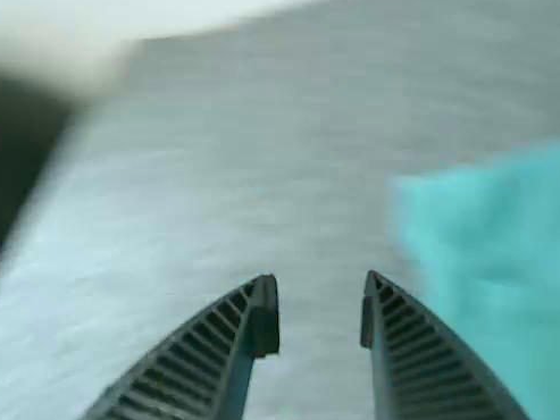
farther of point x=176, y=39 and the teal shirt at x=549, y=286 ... point x=176, y=39
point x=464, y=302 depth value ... 243 millimetres
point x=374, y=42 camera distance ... 420 millimetres
